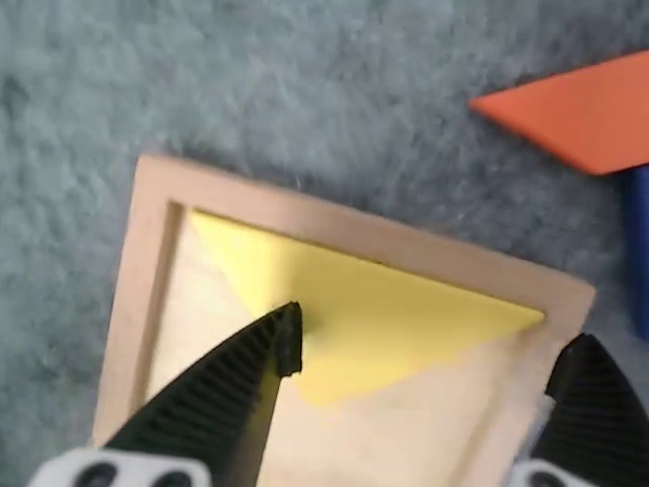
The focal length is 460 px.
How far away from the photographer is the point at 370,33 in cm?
11.8

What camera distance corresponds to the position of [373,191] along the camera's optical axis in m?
0.129

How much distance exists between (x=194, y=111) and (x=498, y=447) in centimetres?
13.1

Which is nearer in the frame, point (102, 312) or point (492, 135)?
point (492, 135)

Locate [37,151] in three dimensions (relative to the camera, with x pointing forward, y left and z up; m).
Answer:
(0.134, 0.082, 0.025)

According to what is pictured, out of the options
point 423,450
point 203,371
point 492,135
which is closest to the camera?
point 203,371

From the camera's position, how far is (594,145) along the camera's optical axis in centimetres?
11.1

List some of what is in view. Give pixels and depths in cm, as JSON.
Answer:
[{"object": "yellow triangle", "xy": [376, 325], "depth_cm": 13.2}]

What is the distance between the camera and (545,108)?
0.109m

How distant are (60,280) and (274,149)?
0.082 metres

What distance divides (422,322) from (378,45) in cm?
7.5

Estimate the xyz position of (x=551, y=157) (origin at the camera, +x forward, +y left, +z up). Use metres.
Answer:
(0.123, -0.062, 0.021)

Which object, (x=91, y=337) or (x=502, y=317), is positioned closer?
(x=502, y=317)

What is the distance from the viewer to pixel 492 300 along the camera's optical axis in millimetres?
125

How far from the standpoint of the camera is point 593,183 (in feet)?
0.407

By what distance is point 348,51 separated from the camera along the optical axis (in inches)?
4.70

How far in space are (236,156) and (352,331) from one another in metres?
0.060

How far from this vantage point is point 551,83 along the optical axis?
0.353ft
